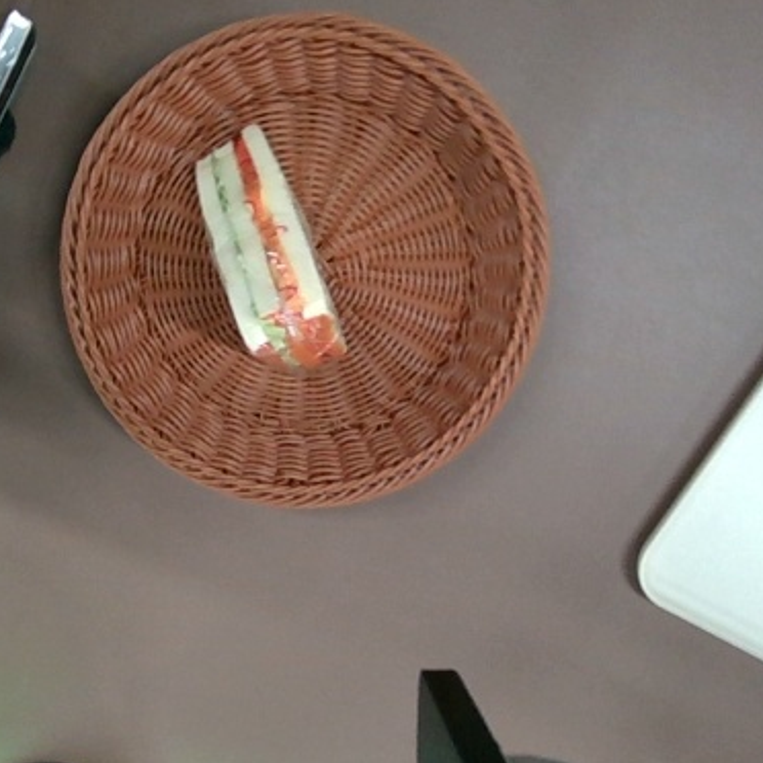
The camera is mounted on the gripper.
Input: Align with the basket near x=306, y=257: left or right?
Output: right
Input: Going 30 inches along the direction the fingers point: short of the basket still?
Output: Nope.
Input: In the wrist camera image, does the gripper need to move up or down to point straight at the basket?
Output: up
